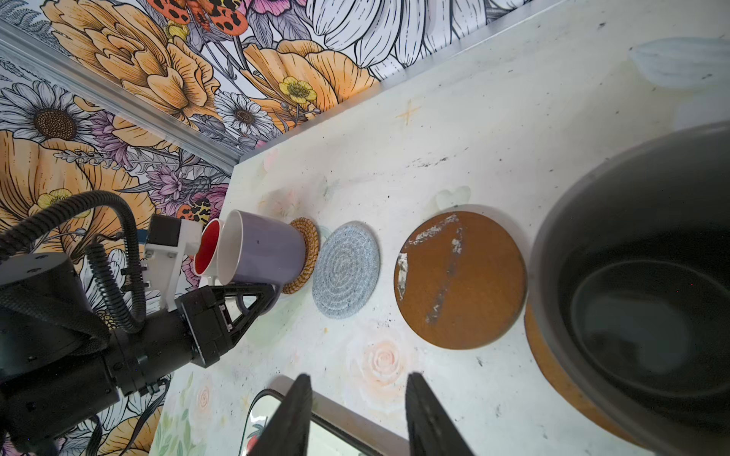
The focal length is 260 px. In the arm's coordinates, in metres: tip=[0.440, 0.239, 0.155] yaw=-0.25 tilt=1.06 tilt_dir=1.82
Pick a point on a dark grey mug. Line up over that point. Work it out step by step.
Dark grey mug: pixel (632, 295)
Spot straight below the gripper: (476, 371)
Gap right in the picture ≈ 0.096 m
Gap up in the picture ≈ 0.039 m
Picture right, in the arm's axes = (cos(yaw), sin(yaw)) = (cos(-0.25), sin(-0.25)) = (0.969, -0.247)
Picture up, in the arm's axes = (-sin(yaw), cos(yaw)) = (0.247, 0.969)
Move = gap right × picture right + gap up × picture up = 0.096 × (0.969, -0.247) + 0.039 × (0.247, 0.969) = (0.103, 0.014) m
New position = tip + move = (0.440, 0.239) + (0.103, 0.014) = (0.543, 0.253) m
Length of the move = √(0.103² + 0.014²) = 0.104 m
Lined up to begin with (within 0.02 m)? 0.104 ≥ 0.02, so no
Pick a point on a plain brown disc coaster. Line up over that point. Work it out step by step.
Plain brown disc coaster: pixel (460, 280)
Spot straight below the gripper: (476, 371)
Gap right in the picture ≈ 0.003 m
Gap up in the picture ≈ 0.063 m
Picture right, in the arm's axes = (cos(yaw), sin(yaw)) = (cos(-0.25), sin(-0.25)) = (0.969, -0.247)
Picture up, in the arm's axes = (-sin(yaw), cos(yaw)) = (0.247, 0.969)
Move = gap right × picture right + gap up × picture up = 0.003 × (0.969, -0.247) + 0.063 × (0.247, 0.969) = (0.018, 0.060) m
New position = tip + move = (0.440, 0.239) + (0.018, 0.060) = (0.458, 0.299) m
Length of the move = √(0.018² + 0.060²) = 0.063 m
Lined up to begin with (within 0.02 m)? 0.063 ≥ 0.02, so no
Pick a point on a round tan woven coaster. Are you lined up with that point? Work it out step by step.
Round tan woven coaster: pixel (311, 258)
Spot straight below the gripper: (476, 371)
Gap right in the picture ≈ -0.190 m
Gap up in the picture ≈ 0.126 m
Picture right, in the arm's axes = (cos(yaw), sin(yaw)) = (cos(-0.25), sin(-0.25)) = (0.969, -0.247)
Picture up, in the arm's axes = (-sin(yaw), cos(yaw)) = (0.247, 0.969)
Move = gap right × picture right + gap up × picture up = -0.190 × (0.969, -0.247) + 0.126 × (0.247, 0.969) = (-0.153, 0.169) m
New position = tip + move = (0.440, 0.239) + (-0.153, 0.169) = (0.287, 0.408) m
Length of the move = √((-0.153)² + 0.169²) = 0.228 m
Lined up (within 0.02 m)? 0.228 ≥ 0.02, so no
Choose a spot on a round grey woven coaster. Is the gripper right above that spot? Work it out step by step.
Round grey woven coaster: pixel (345, 268)
Spot straight below the gripper: (476, 371)
Gap right in the picture ≈ -0.129 m
Gap up in the picture ≈ 0.100 m
Picture right, in the arm's axes = (cos(yaw), sin(yaw)) = (cos(-0.25), sin(-0.25)) = (0.969, -0.247)
Picture up, in the arm's axes = (-sin(yaw), cos(yaw)) = (0.247, 0.969)
Move = gap right × picture right + gap up × picture up = -0.129 × (0.969, -0.247) + 0.100 × (0.247, 0.969) = (-0.100, 0.129) m
New position = tip + move = (0.440, 0.239) + (-0.100, 0.129) = (0.340, 0.368) m
Length of the move = √((-0.100)² + 0.129²) = 0.163 m
Lined up (within 0.02 m)? 0.163 ≥ 0.02, so no
